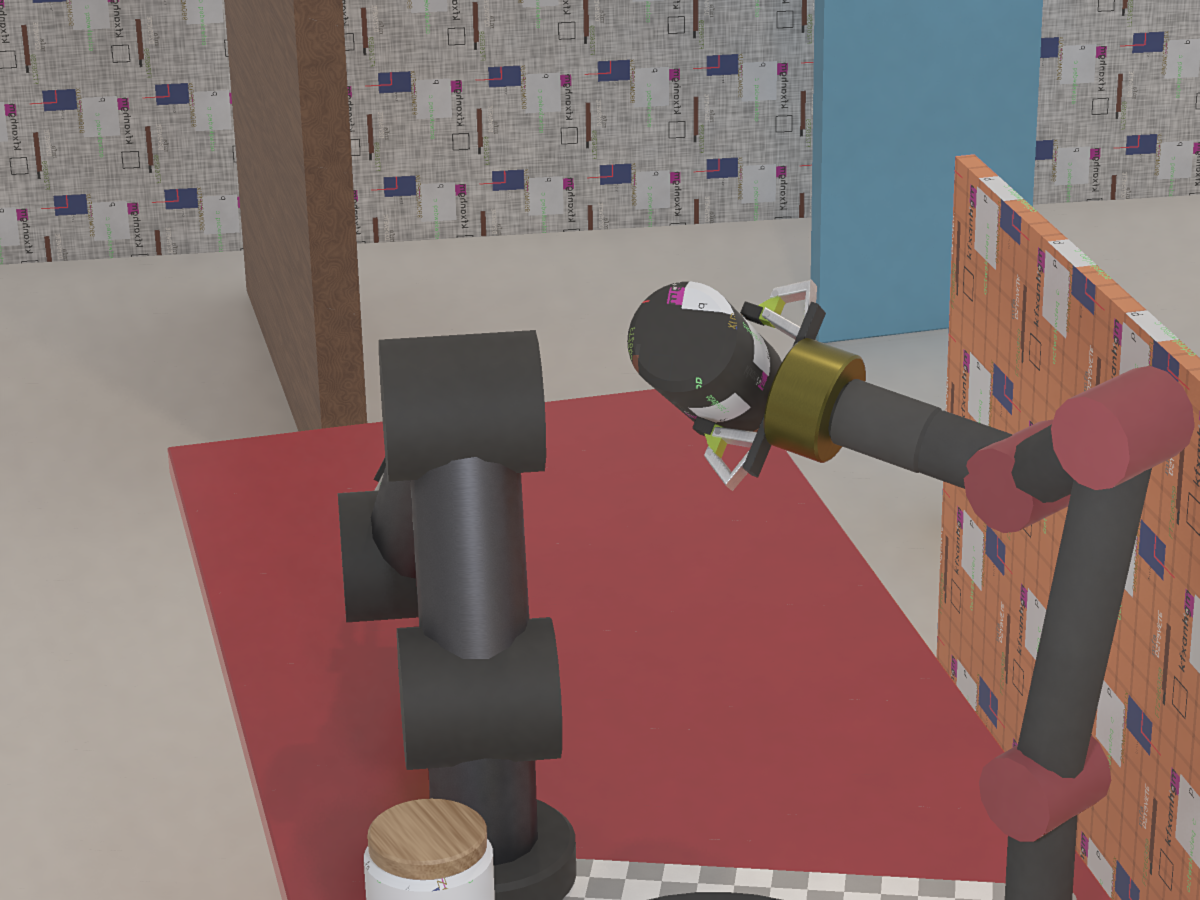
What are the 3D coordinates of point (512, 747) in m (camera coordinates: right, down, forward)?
(-0.060, 0.203, 1.953)

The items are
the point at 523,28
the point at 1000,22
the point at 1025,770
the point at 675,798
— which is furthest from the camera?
the point at 523,28

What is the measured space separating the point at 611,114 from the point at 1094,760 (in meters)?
3.089

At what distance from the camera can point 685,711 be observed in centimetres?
225.6

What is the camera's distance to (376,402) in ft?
14.061

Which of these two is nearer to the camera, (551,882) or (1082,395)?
(1082,395)

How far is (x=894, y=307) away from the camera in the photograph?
445.6 centimetres

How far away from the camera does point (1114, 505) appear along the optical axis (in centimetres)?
172.2

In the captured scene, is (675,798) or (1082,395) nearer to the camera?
(1082,395)

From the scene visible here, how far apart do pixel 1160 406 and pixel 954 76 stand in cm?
267.8

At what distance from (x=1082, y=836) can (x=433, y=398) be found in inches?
41.04

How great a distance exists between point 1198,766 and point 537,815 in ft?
2.129

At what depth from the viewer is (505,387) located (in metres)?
1.914

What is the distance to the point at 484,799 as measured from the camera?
1977 mm

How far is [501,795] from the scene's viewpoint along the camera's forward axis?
1.980 meters

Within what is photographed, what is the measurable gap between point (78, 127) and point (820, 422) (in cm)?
304.6

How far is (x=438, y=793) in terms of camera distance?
1992mm

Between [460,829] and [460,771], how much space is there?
101 mm

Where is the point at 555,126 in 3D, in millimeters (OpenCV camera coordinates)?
(-75, -546, 4828)

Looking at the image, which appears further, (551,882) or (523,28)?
(523,28)

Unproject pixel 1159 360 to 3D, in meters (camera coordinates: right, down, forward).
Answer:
(0.466, -0.075, 2.383)

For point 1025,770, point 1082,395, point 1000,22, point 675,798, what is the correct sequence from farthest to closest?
1. point 1000,22
2. point 675,798
3. point 1025,770
4. point 1082,395

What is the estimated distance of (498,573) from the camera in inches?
76.44
